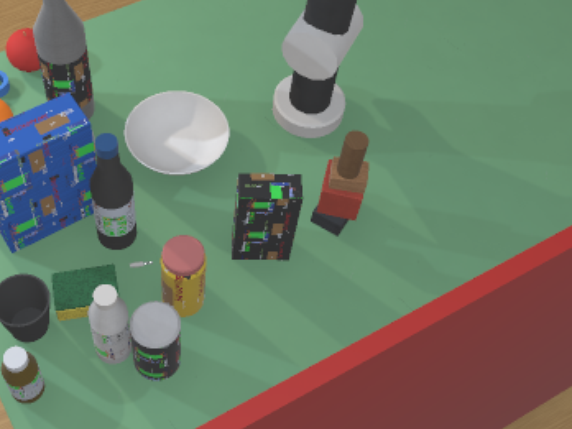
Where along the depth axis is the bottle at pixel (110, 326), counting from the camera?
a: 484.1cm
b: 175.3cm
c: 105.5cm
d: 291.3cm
c
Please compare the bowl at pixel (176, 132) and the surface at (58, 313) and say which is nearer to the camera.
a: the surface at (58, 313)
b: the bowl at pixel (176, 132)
a
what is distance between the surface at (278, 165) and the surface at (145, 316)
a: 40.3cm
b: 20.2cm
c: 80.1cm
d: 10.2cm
a
